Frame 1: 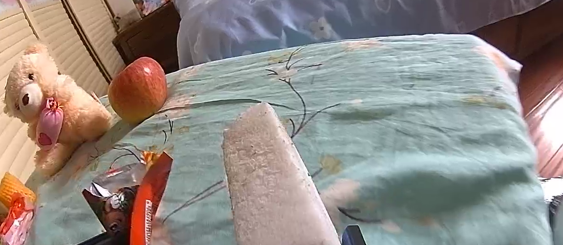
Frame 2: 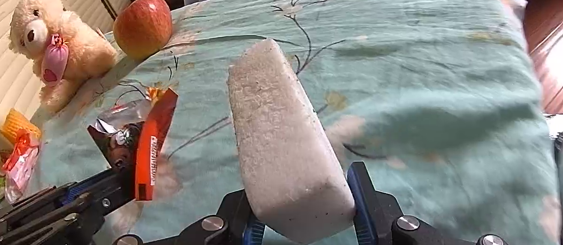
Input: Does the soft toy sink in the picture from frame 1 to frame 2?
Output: no
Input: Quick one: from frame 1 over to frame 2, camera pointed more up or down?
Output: down
